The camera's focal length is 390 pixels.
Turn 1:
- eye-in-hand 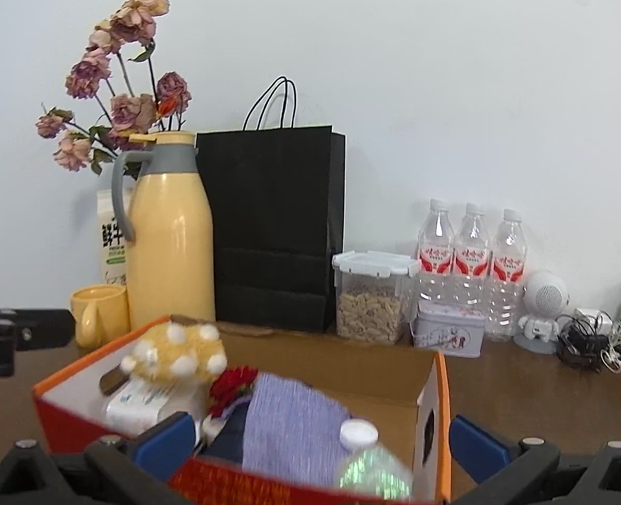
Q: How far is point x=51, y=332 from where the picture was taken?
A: approx. 15.7 cm
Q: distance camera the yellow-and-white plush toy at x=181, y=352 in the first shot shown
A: approx. 31.0 cm
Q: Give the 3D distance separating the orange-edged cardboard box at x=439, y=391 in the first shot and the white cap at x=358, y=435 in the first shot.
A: approx. 8.1 cm
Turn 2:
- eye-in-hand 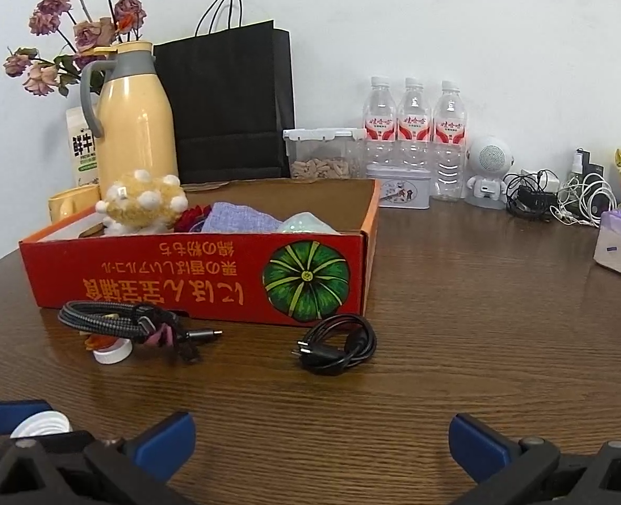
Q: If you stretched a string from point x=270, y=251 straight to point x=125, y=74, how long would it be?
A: approx. 48.7 cm
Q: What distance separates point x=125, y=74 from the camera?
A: approx. 53.5 cm
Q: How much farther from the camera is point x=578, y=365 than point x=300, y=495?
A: approx. 7.3 cm
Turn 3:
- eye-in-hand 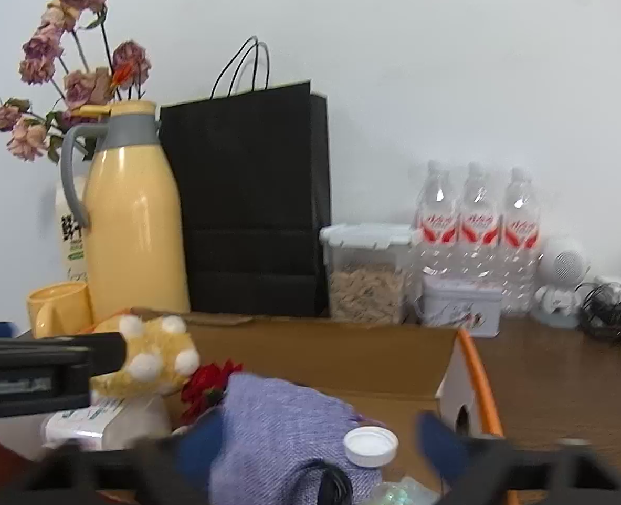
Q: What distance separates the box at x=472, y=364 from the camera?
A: approx. 23.5 cm
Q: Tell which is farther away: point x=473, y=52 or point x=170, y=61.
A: point x=170, y=61
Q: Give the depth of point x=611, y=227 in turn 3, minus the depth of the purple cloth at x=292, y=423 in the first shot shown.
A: 21.8 cm
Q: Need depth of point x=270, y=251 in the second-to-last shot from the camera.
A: approx. 25.8 cm
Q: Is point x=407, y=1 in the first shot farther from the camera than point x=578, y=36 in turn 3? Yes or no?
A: yes
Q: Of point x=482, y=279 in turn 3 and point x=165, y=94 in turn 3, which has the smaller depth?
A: point x=482, y=279 in turn 3
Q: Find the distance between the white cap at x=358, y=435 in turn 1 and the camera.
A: approx. 27.5 cm
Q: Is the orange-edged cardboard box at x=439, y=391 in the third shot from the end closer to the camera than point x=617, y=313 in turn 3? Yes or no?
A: yes
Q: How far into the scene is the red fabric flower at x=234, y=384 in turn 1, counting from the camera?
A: approx. 34.1 cm
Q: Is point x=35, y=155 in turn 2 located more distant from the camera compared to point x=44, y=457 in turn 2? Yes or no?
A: yes
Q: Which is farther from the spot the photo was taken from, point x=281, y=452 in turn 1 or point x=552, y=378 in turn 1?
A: point x=552, y=378 in turn 1
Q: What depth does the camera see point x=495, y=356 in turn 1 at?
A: approx. 54.3 cm
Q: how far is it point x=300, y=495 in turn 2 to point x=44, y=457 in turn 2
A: approx. 11.5 cm
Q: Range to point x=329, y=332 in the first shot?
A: approx. 62.1 cm
